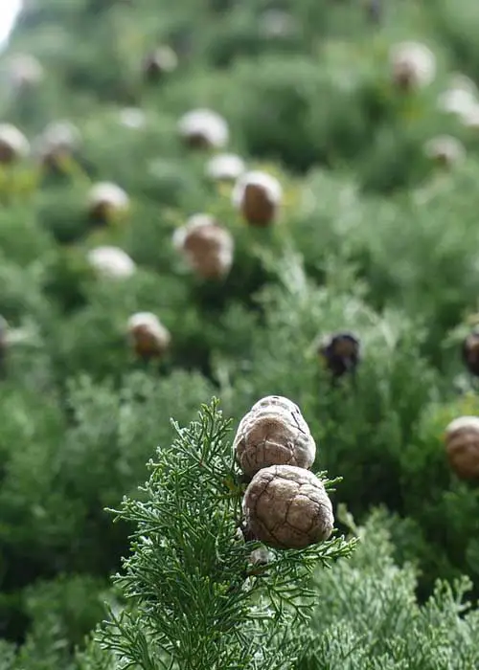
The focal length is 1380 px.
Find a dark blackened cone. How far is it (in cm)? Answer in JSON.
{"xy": [341, 353], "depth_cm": 62.7}
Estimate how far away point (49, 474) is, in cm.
64.0
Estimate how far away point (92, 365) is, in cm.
74.5
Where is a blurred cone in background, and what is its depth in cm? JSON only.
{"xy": [205, 246], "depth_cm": 77.4}
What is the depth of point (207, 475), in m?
0.45
